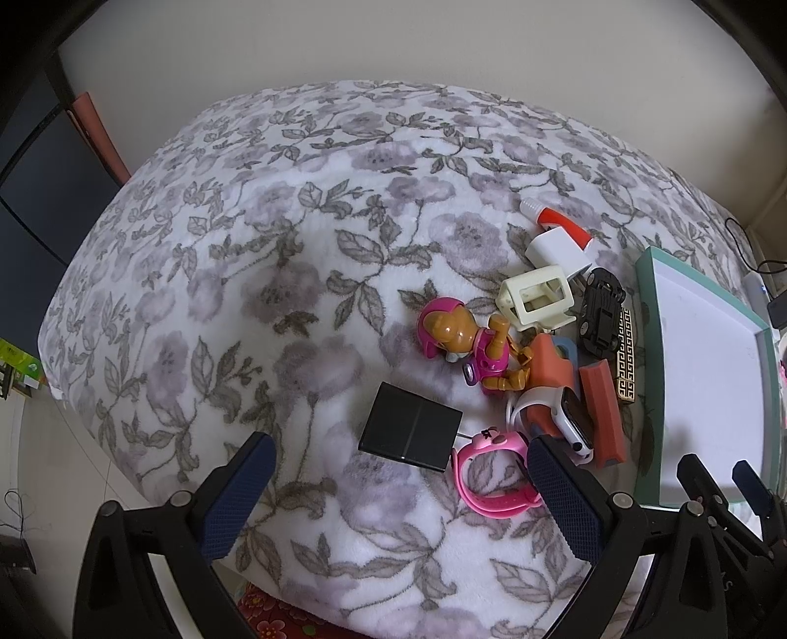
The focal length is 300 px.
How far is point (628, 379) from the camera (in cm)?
17.8
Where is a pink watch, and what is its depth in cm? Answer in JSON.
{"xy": [501, 507], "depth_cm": 15.7}
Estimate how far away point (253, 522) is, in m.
0.17
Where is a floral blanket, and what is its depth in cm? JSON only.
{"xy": [255, 280], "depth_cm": 23.7}
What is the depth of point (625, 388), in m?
0.17
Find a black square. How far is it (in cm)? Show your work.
Position in the image: (411, 429)
Opposite edges: (369, 415), (452, 444)
Apparent size = √((452 − 369)² + (444 − 415)²) = 88 px
Physical size ≈ 4.9 cm
Depth = focal length × physical size / apparent size = 300 × 4.9 / 88 = 16.7 cm
